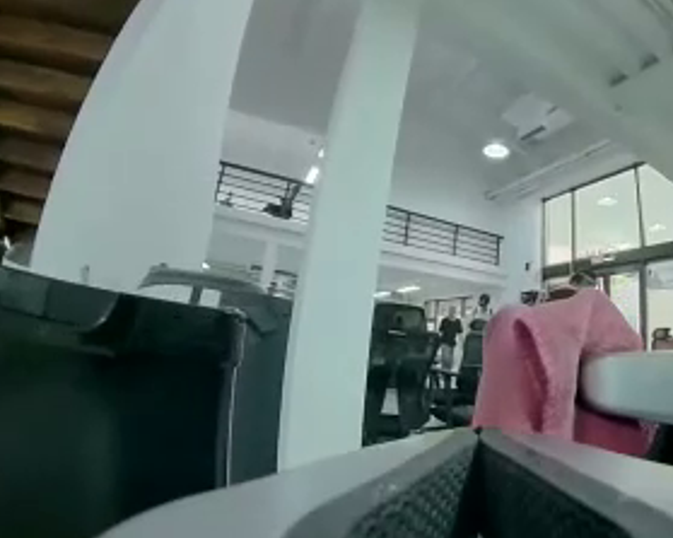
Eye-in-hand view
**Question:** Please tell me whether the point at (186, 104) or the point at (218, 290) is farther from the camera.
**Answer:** the point at (186, 104)

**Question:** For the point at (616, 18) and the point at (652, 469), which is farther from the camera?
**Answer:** the point at (616, 18)

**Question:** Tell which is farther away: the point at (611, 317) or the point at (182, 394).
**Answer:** the point at (182, 394)

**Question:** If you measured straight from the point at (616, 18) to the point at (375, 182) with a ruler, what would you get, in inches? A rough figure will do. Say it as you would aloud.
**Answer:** sixty-four inches

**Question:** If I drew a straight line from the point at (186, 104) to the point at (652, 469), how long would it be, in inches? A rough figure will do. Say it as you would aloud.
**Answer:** one hundred four inches

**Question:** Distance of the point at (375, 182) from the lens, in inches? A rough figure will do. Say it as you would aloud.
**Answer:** forty-six inches

